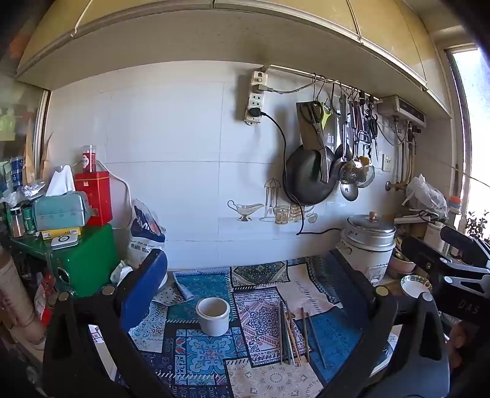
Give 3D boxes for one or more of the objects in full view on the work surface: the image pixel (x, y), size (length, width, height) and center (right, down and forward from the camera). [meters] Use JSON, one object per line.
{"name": "white ceramic cup", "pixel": [213, 313], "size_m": [0.092, 0.078, 0.095], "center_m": [-0.090, 0.343, 0.452]}

